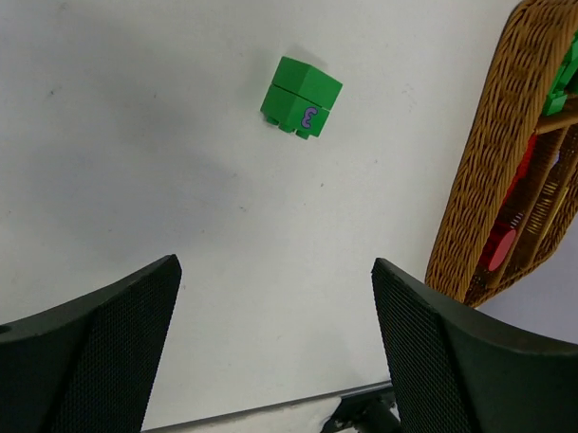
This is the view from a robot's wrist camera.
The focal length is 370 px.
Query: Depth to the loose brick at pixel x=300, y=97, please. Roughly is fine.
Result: Approximately 228 mm
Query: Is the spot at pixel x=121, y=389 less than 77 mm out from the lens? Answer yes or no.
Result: No
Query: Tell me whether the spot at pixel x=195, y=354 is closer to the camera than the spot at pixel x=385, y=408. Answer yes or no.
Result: Yes
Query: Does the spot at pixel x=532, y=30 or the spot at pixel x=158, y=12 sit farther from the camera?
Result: The spot at pixel x=532, y=30
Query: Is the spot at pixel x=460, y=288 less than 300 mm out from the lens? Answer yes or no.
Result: No
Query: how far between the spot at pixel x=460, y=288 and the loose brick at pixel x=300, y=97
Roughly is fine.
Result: Approximately 365 mm
